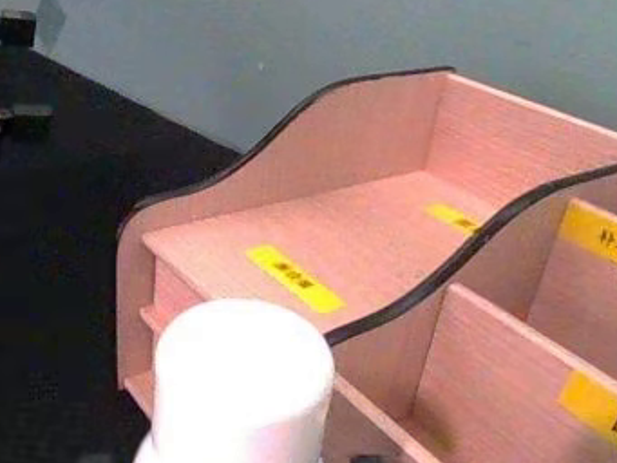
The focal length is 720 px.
<question>Tell me by how much the tiered storage box at (346, 226) is farther from the camera than the spot at pixel (284, 378).</question>
<answer>19.2 centimeters</answer>
<question>Between the spot at pixel (538, 199) and the spot at pixel (603, 131), which is at greater depth?</question>
<answer>The spot at pixel (603, 131)</answer>
<question>What's the z-distance of the spot at pixel (225, 91) from the camera?</question>
<answer>60.7 centimeters</answer>
<question>Say the depth of the spot at pixel (326, 196).</question>
<answer>35.4 centimeters</answer>
<question>Where along the depth axis is the spot at pixel (44, 436), counting from the camera?</question>
<answer>29.7 centimeters</answer>
